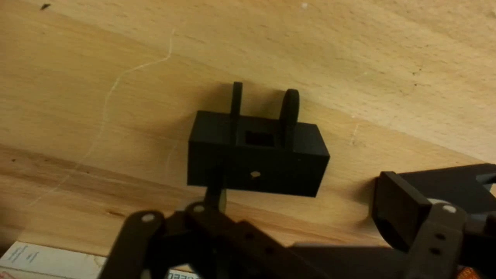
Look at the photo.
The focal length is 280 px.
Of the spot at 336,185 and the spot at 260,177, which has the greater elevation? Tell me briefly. It's the spot at 260,177.
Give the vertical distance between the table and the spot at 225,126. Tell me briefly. It's 18 millimetres up.
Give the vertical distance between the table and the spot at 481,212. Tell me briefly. Its height is 32 millimetres.
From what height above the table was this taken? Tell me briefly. It's 157 millimetres up.
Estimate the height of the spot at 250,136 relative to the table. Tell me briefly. Its height is 23 millimetres.
